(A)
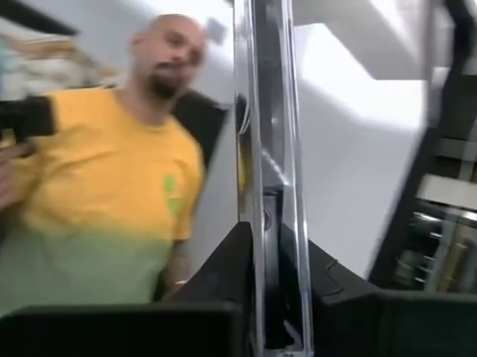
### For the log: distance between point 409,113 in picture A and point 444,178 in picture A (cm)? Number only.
365

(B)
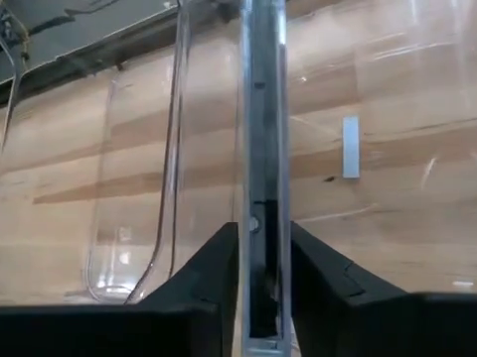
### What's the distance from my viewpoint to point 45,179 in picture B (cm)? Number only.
35

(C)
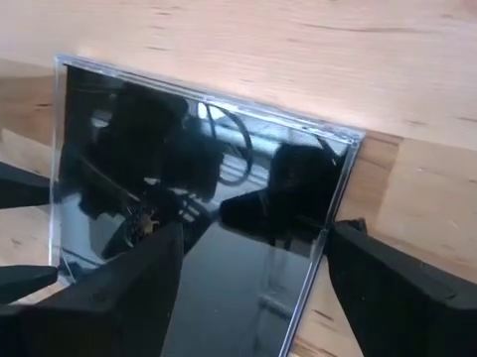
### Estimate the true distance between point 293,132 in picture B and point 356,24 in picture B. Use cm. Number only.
8

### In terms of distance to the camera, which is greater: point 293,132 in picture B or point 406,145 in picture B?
point 293,132 in picture B

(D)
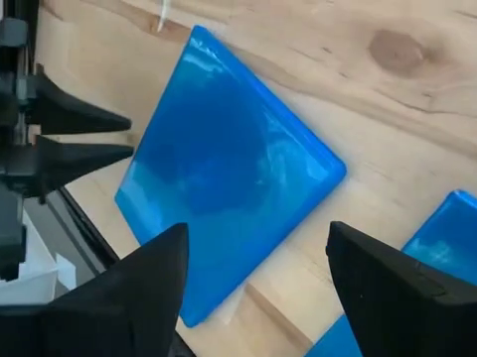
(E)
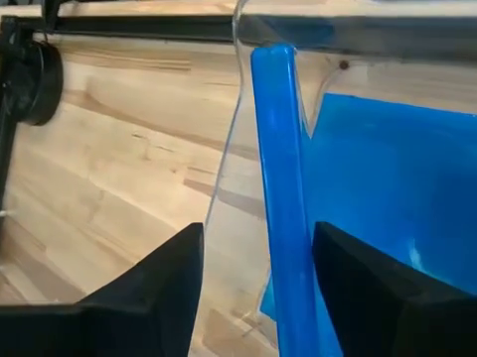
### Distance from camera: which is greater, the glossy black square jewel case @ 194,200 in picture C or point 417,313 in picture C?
glossy black square jewel case @ 194,200 in picture C

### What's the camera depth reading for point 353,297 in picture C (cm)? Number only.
9

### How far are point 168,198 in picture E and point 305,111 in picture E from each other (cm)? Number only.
16

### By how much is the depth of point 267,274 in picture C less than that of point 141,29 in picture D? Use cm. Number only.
15

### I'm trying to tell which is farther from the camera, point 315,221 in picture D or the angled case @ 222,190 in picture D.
angled case @ 222,190 in picture D

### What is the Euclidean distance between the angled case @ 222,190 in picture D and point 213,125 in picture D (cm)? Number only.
4

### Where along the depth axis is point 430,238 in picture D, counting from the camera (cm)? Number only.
14

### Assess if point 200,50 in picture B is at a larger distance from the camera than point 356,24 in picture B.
yes

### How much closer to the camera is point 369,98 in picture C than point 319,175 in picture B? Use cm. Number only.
12

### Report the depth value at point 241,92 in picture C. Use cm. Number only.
11

